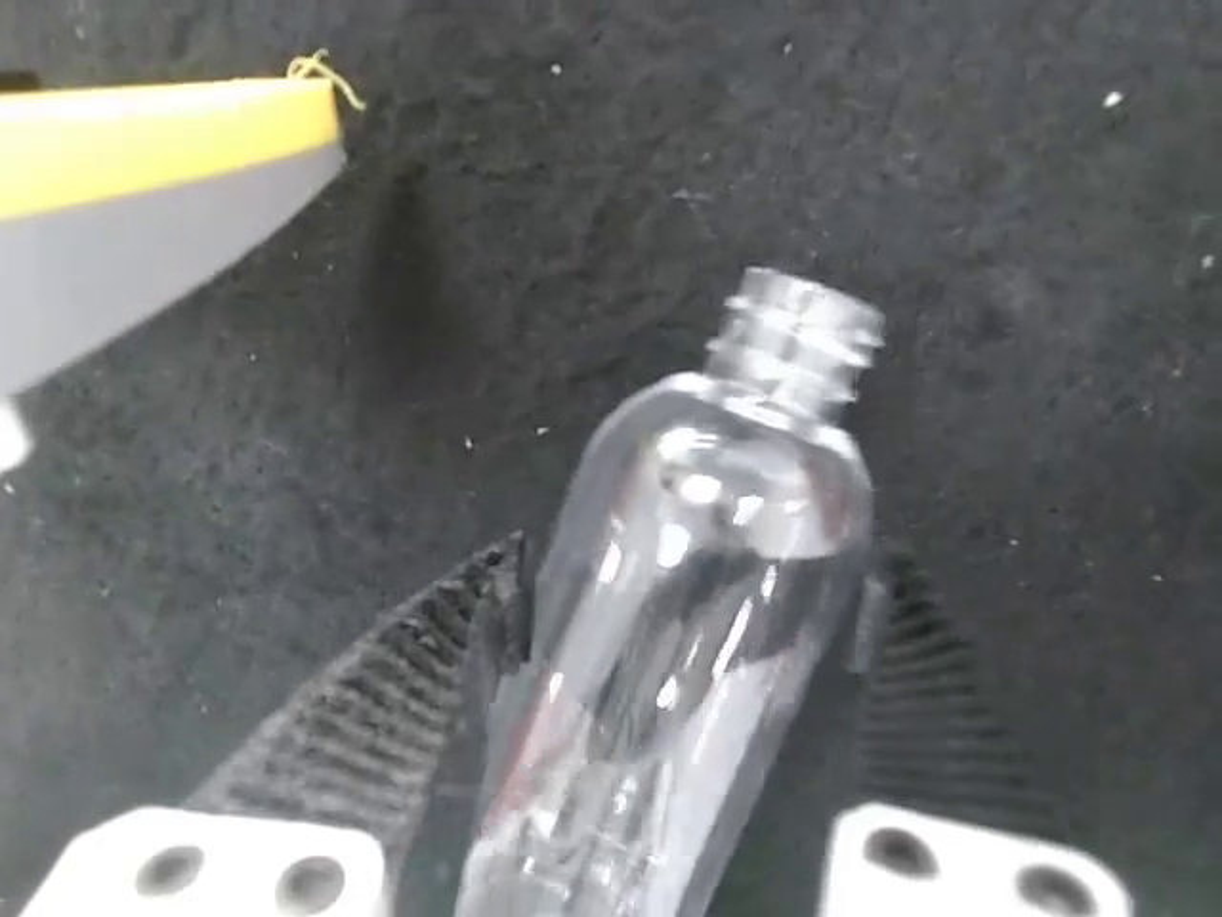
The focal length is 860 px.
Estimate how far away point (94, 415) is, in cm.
15.9
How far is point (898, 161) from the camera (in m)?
0.130
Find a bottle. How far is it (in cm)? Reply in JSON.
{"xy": [701, 572], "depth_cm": 11.9}
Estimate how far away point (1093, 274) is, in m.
0.129
